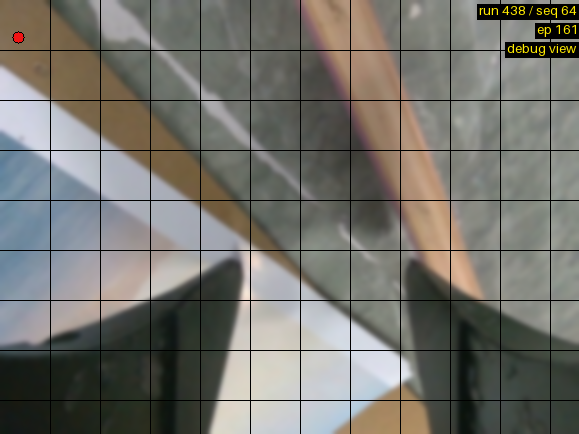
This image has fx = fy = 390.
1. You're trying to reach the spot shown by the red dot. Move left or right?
left
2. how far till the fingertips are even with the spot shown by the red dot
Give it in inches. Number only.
0.9
